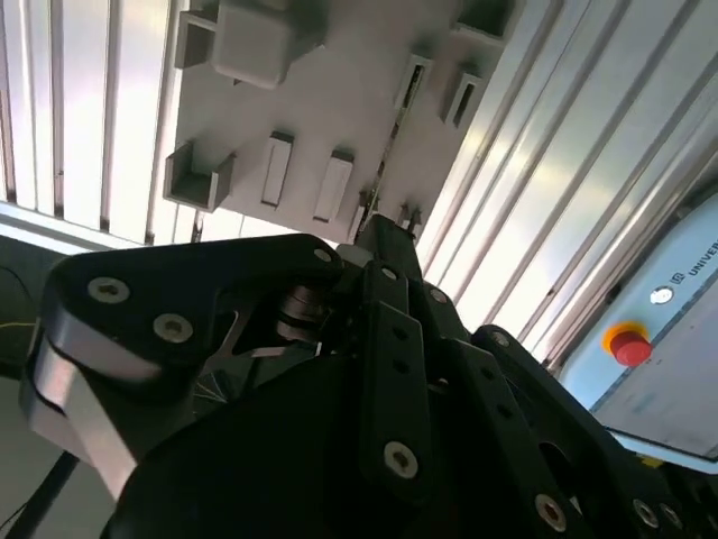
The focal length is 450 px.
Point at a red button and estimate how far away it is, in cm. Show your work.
Position in the image: (632, 348)
Edges: (620, 332), (641, 363)
Size in the image = √((641 - 620)² + (363 - 332)²) = 37 px
Physical size ≈ 3.0 cm
Distance from the camera = focal length · physical size / size in the image = 450 · 3.0 / 37 = 36.5 cm
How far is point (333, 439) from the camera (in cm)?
7.2
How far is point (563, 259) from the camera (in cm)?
38.5
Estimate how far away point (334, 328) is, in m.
0.12
